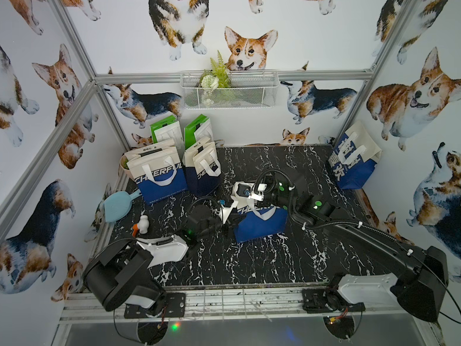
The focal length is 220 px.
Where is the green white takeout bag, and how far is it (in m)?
(168, 129), 0.966 m
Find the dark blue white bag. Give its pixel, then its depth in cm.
(203, 172), 90.1 cm
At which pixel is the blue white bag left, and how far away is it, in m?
(157, 169), 0.904 m
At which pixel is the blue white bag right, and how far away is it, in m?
(352, 154), 0.967 m
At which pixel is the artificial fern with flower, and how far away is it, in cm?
(210, 82), 84.4 cm
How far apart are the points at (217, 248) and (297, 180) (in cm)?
50.5
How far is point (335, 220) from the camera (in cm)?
50.4
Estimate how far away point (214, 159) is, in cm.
88.6
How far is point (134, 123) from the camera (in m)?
1.144
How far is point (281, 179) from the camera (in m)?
0.545
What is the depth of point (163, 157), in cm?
87.5
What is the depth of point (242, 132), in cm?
121.7
